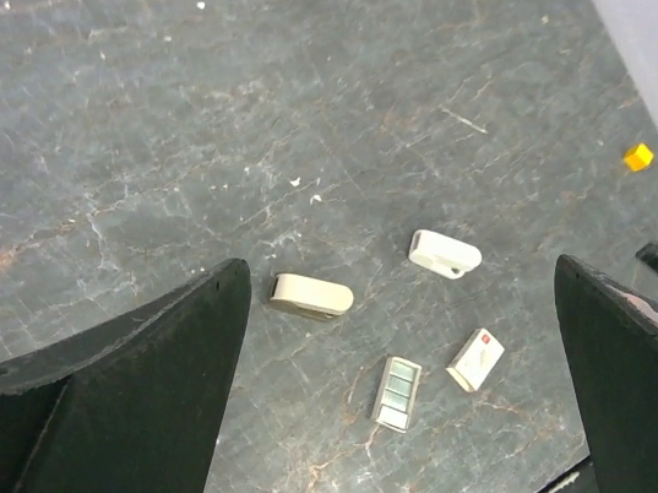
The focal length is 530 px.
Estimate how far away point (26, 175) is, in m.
0.397
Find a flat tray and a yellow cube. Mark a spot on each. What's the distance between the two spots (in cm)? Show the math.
Flat tray: pixel (396, 391), depth ≈ 46.5 cm
Yellow cube: pixel (639, 156), depth ≈ 73.7 cm
Gap in the image plane ≈ 40.5 cm
Depth gap = 73.7 - 46.5 = 27.2 cm
Straight-line distance = sqrt(gap in the image plane^2 + depth gap^2) = sqrt(40.5^2 + 27.2^2) = 48.8 cm
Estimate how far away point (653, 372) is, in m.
0.089
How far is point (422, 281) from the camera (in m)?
0.525
